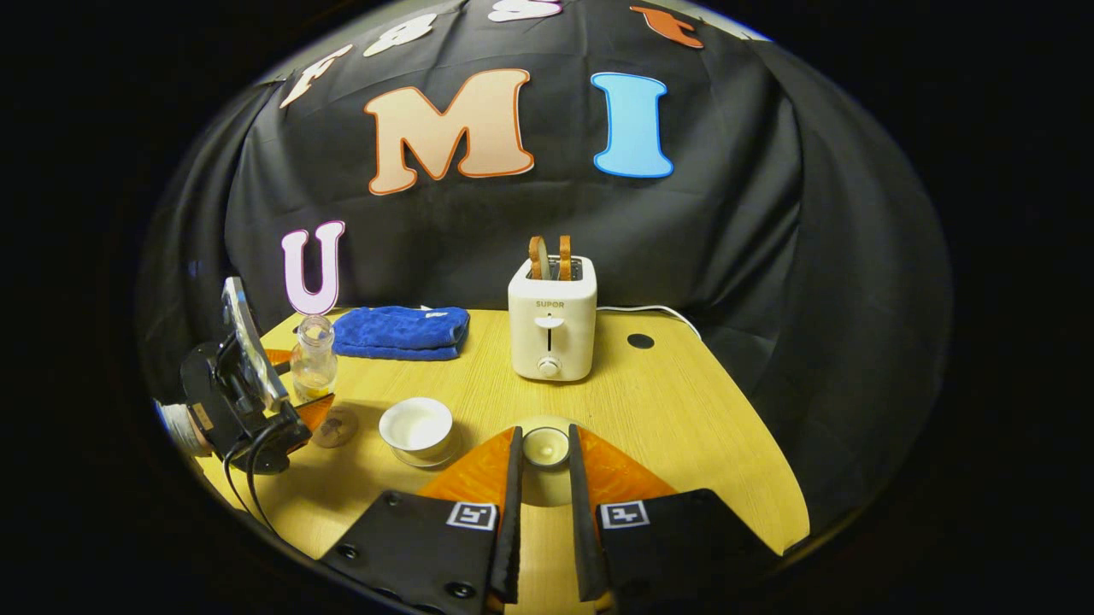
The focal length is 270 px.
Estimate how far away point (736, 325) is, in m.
0.579
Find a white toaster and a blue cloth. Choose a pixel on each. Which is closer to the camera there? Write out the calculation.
White toaster: at (552, 304), depth: about 34.8 cm
Blue cloth: at (393, 331), depth: about 49.5 cm
Comparison: 34.8 < 49.5
Closer to the camera: white toaster
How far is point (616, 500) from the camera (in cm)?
7.5
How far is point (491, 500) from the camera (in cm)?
7.6
